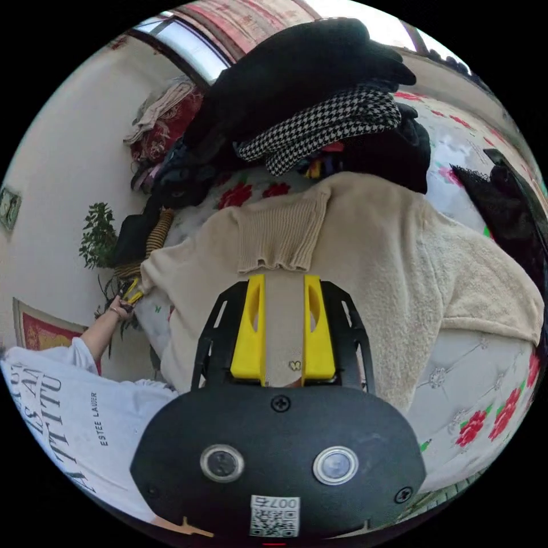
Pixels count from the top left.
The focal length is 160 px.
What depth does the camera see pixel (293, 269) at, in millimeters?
About 332 millimeters.
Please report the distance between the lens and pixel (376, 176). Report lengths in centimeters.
About 28.8 centimeters.
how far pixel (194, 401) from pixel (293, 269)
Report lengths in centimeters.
About 30.3 centimeters.
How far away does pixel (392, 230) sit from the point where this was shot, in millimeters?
About 279 millimeters.
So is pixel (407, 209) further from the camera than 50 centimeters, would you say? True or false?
False.
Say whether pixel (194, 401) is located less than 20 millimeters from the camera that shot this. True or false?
False.
